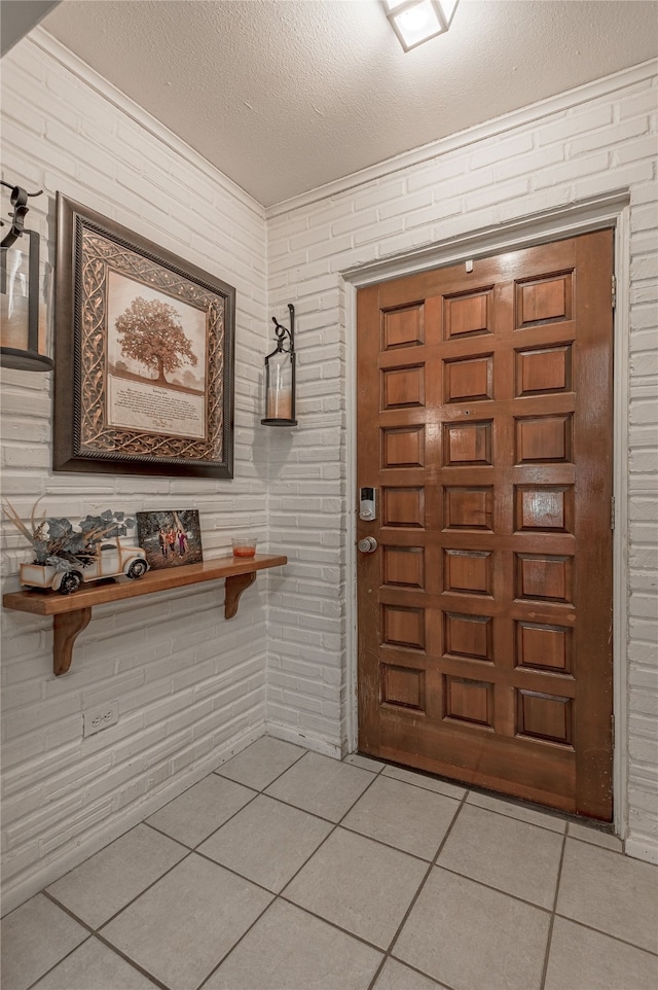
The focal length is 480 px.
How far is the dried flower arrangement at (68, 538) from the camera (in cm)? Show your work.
Edge pixels: (4, 511), (135, 524)
Real size ≈ 38.2 cm
Size in pixels = √((135 - 4)² + (524 - 511)²) = 132 px
Depth = focal length × real size / size in pixels = 480 × 38.2 / 132 = 138.9 cm
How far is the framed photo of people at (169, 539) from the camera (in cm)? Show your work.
Edge pixels: (137, 539), (201, 539)
Real size ≈ 24.5 cm
Size in pixels = 201 - 137 = 64 px
Depth = focal length × real size / size in pixels = 480 × 24.5 / 64 = 183.8 cm
